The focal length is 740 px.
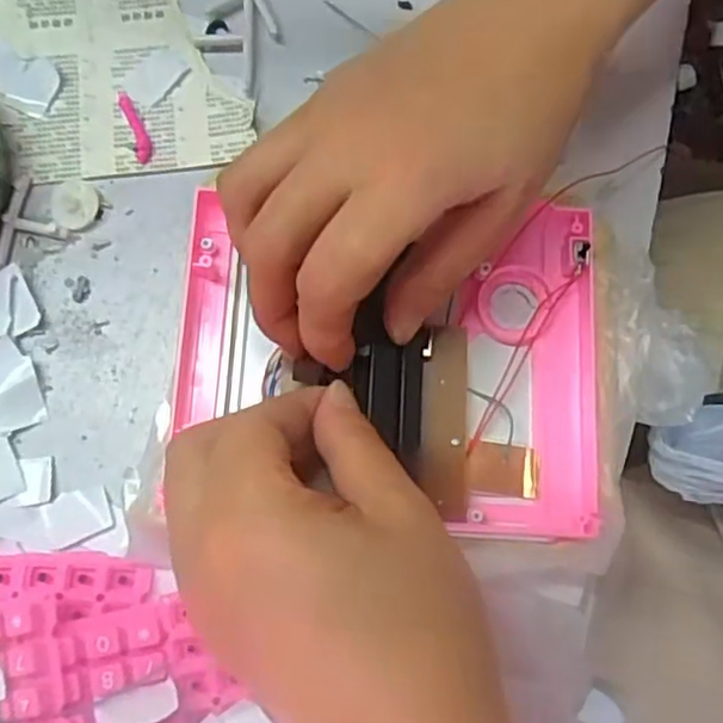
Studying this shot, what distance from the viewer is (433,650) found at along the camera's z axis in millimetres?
185

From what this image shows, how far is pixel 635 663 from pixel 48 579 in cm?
26.9

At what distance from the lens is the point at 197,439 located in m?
0.238

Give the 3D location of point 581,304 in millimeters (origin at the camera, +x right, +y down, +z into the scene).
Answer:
(89, -23, 300)

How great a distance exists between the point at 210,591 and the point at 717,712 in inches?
11.08

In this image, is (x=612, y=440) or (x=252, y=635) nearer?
(x=252, y=635)

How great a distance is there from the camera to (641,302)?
0.996 ft

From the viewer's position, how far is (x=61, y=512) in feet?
1.023

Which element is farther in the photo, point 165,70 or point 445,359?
point 165,70

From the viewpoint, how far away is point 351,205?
219 mm

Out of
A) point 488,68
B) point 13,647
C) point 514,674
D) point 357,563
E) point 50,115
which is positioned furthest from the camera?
point 50,115

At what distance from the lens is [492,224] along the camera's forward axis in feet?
0.780

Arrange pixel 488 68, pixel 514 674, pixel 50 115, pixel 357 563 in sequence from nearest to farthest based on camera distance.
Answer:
pixel 357 563 < pixel 488 68 < pixel 514 674 < pixel 50 115

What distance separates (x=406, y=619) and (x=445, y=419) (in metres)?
0.113

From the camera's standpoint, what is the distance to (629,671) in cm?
35.7

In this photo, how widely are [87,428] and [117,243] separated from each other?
0.086 m

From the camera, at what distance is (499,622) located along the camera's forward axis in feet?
1.014

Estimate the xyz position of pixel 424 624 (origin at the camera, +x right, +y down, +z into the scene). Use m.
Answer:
(0.016, 0.066, 0.187)

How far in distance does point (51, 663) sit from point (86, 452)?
8.7 centimetres

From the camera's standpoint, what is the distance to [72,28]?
14.34 inches

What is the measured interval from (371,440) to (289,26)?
236 mm

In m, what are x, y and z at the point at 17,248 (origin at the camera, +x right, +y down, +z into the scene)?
(-0.157, -0.051, 0.337)

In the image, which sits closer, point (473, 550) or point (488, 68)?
point (488, 68)
